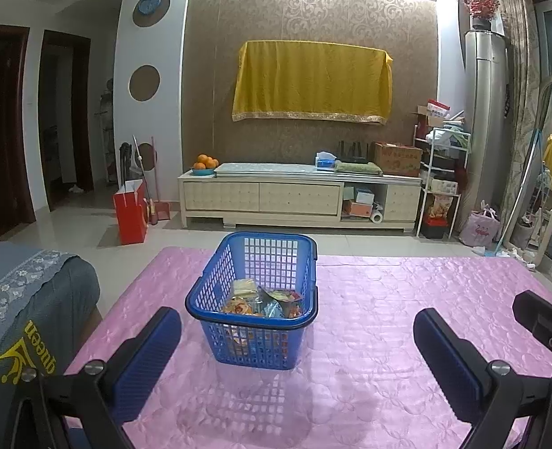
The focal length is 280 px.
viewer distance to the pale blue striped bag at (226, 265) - no pale blue striped bag in this image
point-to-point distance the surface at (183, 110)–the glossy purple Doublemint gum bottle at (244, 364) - not in frame
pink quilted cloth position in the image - (381, 308)
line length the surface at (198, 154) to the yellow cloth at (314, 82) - 1.09 metres
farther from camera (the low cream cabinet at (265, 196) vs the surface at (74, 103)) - the surface at (74, 103)
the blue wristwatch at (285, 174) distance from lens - not in this picture
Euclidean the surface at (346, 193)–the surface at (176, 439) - 1.81 metres
